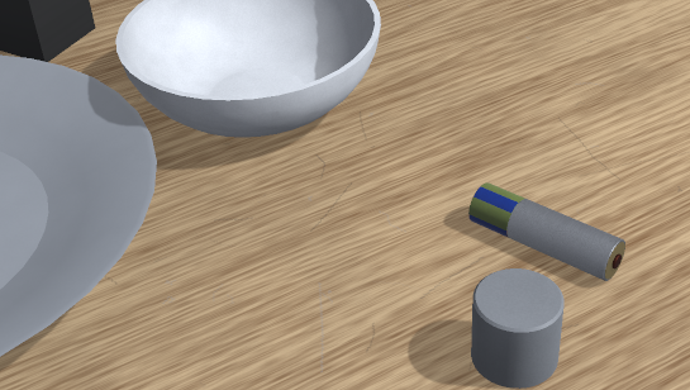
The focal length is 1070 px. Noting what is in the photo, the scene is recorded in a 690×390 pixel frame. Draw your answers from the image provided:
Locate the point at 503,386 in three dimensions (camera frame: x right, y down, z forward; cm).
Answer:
(5.8, 7.1, 39.3)

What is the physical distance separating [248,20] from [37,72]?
11.4cm

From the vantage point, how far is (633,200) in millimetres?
472

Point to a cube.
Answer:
[33, 4]

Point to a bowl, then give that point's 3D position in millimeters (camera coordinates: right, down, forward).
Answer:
(250, 48), at (-51, -79, 575)

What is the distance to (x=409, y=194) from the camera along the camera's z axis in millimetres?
484

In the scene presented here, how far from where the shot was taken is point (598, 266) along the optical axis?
424 mm

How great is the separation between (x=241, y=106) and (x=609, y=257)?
0.173 meters

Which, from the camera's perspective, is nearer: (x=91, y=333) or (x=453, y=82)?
(x=91, y=333)

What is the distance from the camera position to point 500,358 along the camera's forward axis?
384 mm

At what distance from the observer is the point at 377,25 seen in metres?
0.516

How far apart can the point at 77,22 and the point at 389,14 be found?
17.6cm

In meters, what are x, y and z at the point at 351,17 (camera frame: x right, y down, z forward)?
(0.003, -0.092, 0.552)

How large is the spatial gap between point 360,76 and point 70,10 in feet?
0.621

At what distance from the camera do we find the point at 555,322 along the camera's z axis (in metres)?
0.376

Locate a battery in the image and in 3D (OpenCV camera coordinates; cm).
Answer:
(547, 231), at (8.3, 1.5, 43.6)

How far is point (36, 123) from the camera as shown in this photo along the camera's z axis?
1.724 ft

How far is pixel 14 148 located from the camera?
51.9 cm
